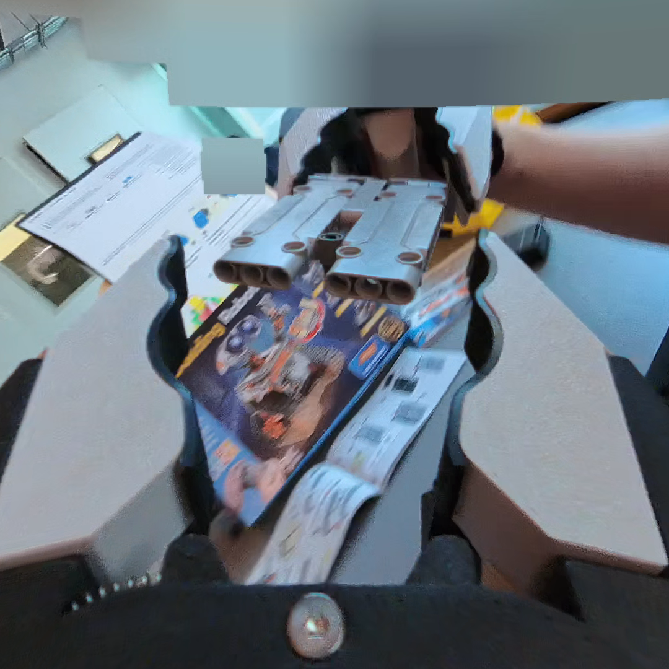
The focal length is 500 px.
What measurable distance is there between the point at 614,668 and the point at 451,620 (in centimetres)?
1.5

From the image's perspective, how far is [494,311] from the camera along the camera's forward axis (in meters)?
0.100

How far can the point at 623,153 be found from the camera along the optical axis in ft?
1.134

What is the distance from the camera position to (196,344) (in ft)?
2.192

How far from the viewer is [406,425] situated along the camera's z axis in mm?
572

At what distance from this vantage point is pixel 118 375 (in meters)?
0.087

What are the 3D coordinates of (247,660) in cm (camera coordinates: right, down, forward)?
(-0.8, 3.0, 5.2)

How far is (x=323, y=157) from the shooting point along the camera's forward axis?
210mm

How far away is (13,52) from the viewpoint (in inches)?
150.54

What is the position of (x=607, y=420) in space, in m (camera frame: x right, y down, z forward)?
(0.042, 0.012, 0.079)

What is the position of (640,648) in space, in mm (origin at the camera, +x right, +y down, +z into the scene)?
(32, 31, 56)

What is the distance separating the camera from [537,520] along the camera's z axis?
0.219 ft

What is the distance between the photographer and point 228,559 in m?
0.655
